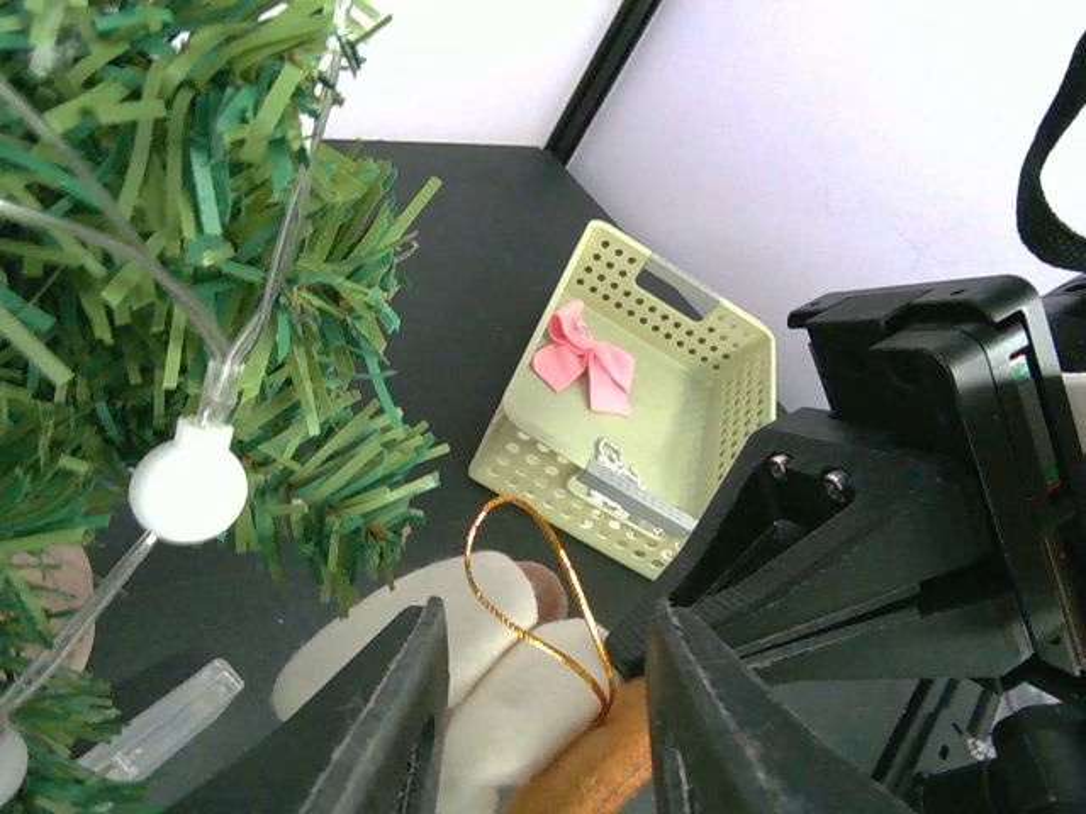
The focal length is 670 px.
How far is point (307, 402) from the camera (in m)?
0.112
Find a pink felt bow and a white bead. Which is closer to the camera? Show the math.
Pink felt bow: pixel (574, 355), depth ~ 59.5 cm
White bead: pixel (190, 487), depth ~ 9.4 cm
Comparison: 9.4 < 59.5
Closer: white bead
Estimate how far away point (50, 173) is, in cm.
7.2
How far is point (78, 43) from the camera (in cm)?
7.2
